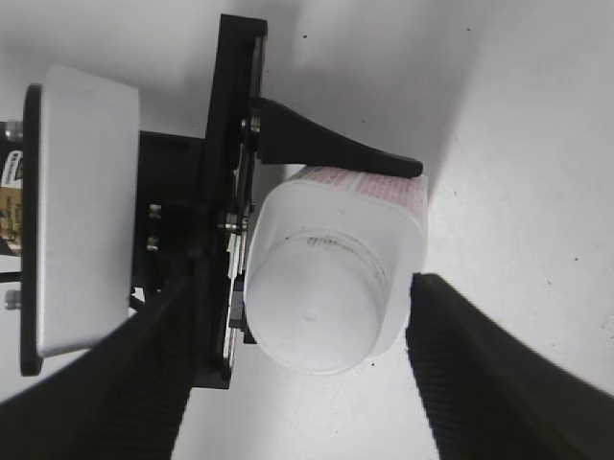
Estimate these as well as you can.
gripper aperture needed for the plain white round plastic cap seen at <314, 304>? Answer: About 1.5 inches, judging by the image.
